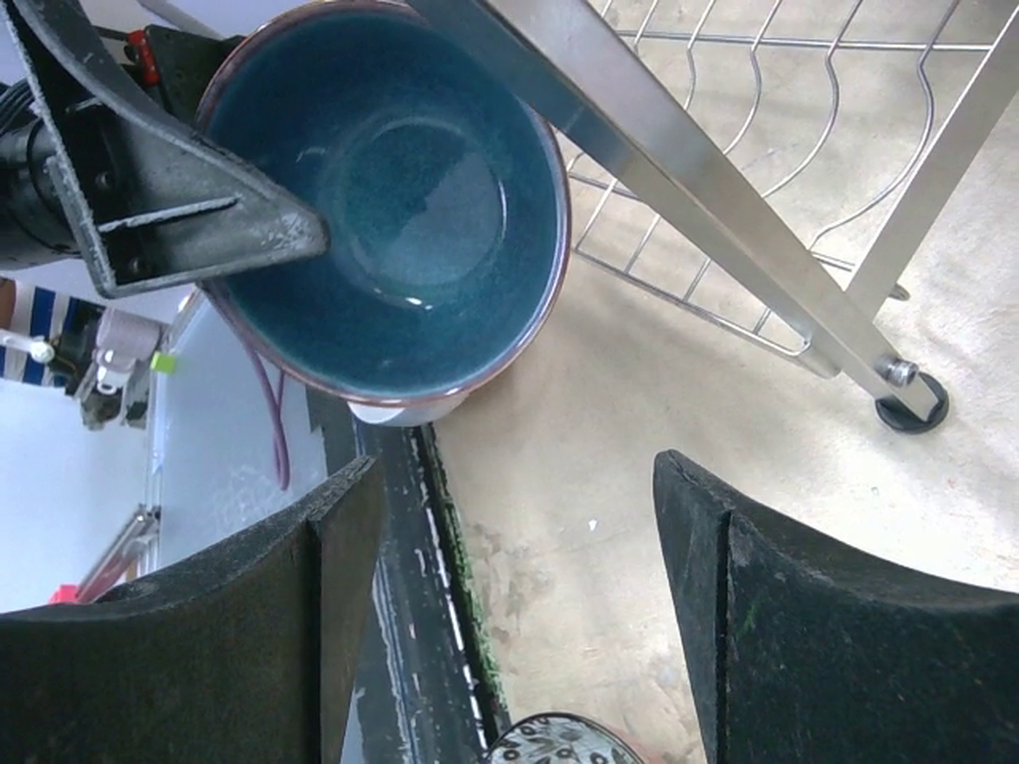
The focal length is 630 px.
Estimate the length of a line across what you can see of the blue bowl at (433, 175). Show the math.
Actual size ≈ 13.5 cm
Opposite edges: (215, 78), (527, 341)
Apparent size = √((527 − 215)² + (341 − 78)²) = 408 px
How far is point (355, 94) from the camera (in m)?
0.225
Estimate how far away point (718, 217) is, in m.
0.111
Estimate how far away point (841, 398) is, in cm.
25.6
